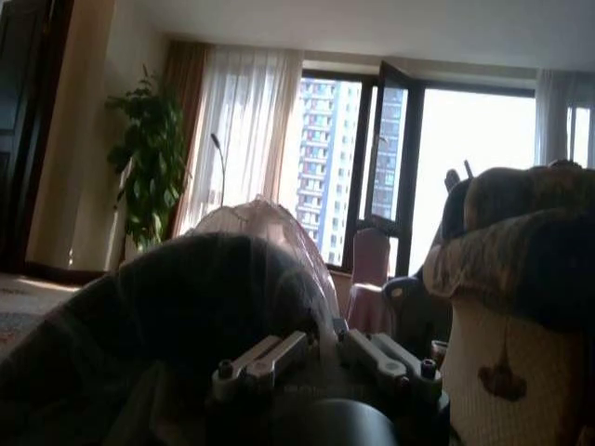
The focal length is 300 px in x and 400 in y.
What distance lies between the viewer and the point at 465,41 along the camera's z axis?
112.06 inches

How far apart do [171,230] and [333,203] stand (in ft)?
6.079

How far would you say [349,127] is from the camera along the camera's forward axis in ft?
11.919

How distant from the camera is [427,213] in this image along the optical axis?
3375 mm

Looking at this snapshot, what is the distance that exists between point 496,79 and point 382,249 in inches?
74.58

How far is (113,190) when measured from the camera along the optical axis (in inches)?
121.84

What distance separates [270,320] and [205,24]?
3.775m

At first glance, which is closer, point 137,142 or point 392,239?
point 137,142

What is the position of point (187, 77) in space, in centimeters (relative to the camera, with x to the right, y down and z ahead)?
(-138.1, -138.8, 369.2)

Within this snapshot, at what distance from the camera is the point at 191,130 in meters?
3.620

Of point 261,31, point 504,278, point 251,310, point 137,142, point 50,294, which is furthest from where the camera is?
point 261,31

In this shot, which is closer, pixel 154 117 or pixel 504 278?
pixel 504 278

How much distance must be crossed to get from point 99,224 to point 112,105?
2.887 ft

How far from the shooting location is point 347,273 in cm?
330.7

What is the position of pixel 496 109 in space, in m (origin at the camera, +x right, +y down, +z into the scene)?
(2.229, -1.014, 3.402)

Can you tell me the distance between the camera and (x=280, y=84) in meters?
3.595

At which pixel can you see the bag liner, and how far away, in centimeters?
(270, 228), 25.0 centimeters

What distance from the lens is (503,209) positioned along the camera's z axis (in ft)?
4.026
